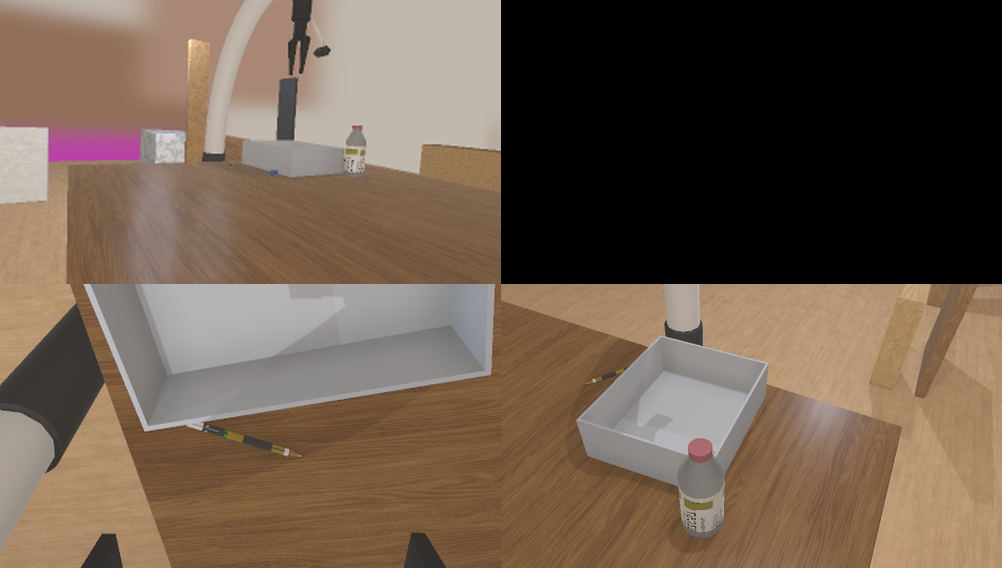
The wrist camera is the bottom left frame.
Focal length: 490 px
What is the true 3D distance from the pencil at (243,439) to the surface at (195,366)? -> 9.0 cm.
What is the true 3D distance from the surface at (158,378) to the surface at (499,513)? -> 40.1 cm.
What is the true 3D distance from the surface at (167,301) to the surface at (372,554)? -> 38.2 cm.
